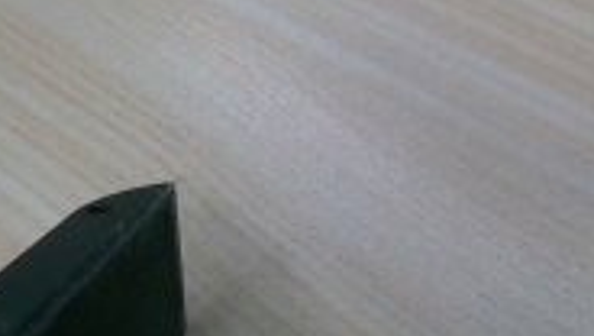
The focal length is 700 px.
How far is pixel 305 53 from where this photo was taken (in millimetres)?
127

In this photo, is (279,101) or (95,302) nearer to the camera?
(95,302)

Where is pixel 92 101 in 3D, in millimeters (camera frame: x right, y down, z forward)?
(-35, -11, 128)

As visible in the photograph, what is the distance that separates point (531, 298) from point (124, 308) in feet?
0.191

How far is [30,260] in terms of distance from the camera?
2.82 inches

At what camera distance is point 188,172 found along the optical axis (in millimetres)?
119

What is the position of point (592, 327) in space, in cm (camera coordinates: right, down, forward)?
(4.3, 2.3, 9.7)

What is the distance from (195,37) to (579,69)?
0.069 meters

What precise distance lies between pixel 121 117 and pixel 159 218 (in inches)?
1.85

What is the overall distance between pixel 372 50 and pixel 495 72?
2.2 centimetres

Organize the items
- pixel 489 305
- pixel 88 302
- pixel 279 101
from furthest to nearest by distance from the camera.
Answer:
pixel 279 101, pixel 489 305, pixel 88 302

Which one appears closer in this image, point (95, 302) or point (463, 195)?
point (95, 302)

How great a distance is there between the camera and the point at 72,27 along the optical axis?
137mm

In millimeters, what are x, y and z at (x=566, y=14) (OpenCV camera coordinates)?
(50, -28, 124)

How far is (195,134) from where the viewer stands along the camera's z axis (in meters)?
0.122

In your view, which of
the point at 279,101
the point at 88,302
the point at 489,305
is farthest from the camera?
the point at 279,101

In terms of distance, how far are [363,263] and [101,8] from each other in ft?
0.233

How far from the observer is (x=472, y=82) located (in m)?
0.120

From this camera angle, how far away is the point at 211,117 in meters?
0.123

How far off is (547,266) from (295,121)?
0.048m

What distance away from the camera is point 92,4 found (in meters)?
0.139

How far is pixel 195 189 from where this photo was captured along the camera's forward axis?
117mm

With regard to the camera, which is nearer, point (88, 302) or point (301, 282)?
point (88, 302)
